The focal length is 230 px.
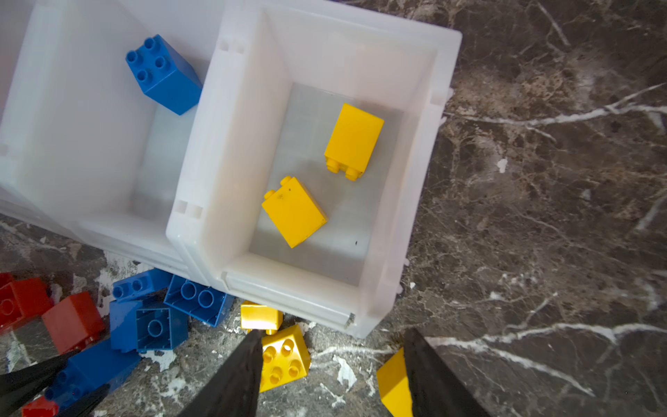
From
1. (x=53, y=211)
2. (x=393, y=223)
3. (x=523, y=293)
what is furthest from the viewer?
(x=523, y=293)

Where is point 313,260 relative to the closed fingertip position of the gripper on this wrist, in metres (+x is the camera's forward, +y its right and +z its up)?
(0.106, -0.014, 0.009)

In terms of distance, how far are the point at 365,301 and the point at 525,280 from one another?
0.142 meters

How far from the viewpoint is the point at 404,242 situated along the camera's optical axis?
0.400 ft

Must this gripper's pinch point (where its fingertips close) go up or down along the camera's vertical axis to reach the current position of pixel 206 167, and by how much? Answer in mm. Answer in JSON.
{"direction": "up", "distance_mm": 72}

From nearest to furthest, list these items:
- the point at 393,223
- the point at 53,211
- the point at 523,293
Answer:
the point at 393,223 → the point at 53,211 → the point at 523,293

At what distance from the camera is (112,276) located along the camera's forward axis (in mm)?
220

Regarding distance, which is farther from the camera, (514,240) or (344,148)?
(514,240)

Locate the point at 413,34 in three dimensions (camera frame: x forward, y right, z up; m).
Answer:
(0.123, 0.043, 0.086)

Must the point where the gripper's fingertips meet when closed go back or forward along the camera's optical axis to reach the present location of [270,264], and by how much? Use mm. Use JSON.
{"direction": "forward", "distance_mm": 94}

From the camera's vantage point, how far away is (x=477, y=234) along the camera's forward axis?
19.4 centimetres

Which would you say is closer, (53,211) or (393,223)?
(393,223)

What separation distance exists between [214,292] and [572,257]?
0.289 metres

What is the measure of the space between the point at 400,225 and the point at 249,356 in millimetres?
86

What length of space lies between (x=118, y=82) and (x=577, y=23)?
0.369m

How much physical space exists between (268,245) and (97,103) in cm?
15.8

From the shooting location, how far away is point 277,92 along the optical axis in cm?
17.8

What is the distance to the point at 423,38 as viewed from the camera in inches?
4.84

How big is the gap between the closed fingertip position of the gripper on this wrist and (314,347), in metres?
0.126

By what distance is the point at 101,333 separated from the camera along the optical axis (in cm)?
21.9

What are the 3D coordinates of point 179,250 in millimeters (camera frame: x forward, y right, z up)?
(140, -91, -23)

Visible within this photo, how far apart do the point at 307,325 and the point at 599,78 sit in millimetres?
306

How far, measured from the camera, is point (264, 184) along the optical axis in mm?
200

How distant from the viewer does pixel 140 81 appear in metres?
0.171

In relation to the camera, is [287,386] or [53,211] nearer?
[53,211]

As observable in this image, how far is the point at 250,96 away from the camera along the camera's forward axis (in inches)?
5.59

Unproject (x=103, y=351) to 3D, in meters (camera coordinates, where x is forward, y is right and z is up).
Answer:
(0.197, -0.192, -0.113)
